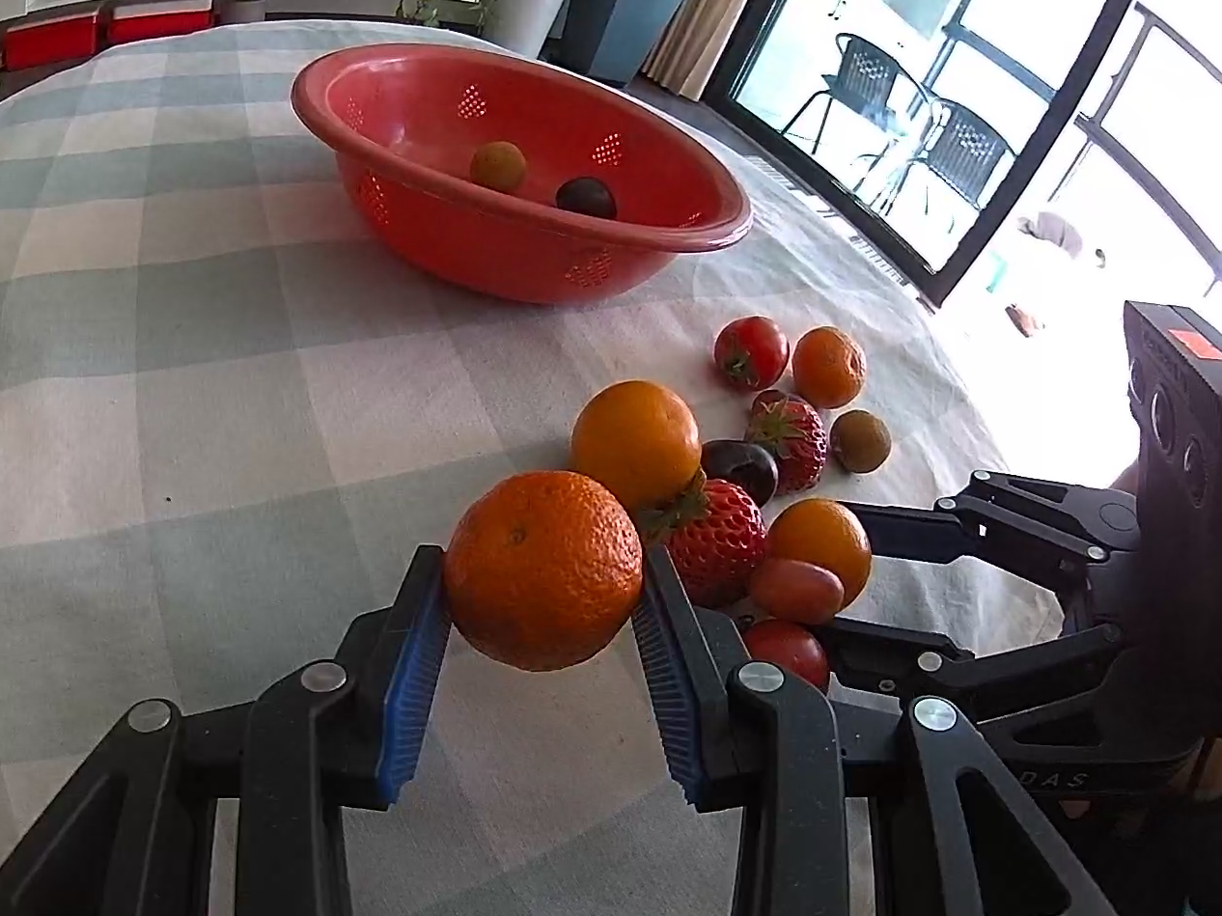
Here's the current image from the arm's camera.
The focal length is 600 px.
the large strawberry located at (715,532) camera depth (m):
0.16
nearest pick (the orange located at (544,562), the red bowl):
orange
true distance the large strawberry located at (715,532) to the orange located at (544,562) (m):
0.07
